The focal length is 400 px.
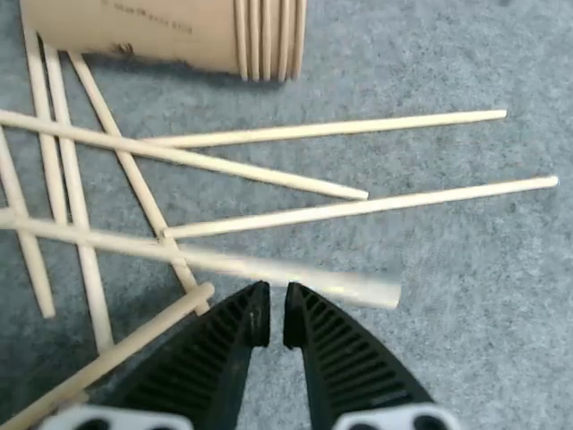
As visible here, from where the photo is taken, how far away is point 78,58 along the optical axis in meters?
0.195

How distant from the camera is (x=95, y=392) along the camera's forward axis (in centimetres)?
14.1

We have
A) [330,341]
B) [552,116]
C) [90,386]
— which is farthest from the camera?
[552,116]

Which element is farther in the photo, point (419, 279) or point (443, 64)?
point (443, 64)

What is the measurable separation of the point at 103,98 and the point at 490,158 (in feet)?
0.629

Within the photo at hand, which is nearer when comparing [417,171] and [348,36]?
[417,171]

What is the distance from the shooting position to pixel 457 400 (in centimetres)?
15.7

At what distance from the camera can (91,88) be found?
188 millimetres

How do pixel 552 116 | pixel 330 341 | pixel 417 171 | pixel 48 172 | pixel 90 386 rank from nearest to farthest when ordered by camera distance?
pixel 330 341 < pixel 90 386 < pixel 48 172 < pixel 417 171 < pixel 552 116

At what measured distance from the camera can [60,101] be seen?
0.184 meters

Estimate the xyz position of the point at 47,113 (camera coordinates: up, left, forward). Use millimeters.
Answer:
(46, 112, 182)

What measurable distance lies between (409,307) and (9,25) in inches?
9.24

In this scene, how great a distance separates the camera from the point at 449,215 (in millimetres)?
190

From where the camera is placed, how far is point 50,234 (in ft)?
0.525

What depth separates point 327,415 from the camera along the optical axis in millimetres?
79

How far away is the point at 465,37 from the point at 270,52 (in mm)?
133

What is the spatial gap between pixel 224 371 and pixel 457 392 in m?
0.110

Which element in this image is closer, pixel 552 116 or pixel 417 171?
pixel 417 171

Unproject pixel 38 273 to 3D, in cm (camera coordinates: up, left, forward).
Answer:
(-2.2, 9.7, 15.2)

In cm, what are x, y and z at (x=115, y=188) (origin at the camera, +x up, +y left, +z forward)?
(1.1, 7.7, 17.2)

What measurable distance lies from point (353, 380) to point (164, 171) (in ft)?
0.419

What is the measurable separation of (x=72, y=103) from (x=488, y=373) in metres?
0.214

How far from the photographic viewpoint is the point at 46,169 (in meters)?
0.170
